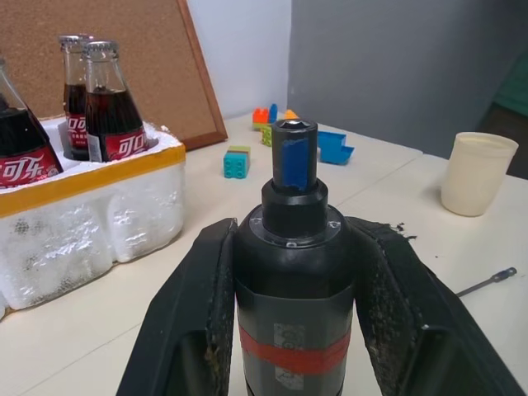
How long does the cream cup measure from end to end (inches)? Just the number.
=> 3.9
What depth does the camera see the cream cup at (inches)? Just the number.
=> 14.0
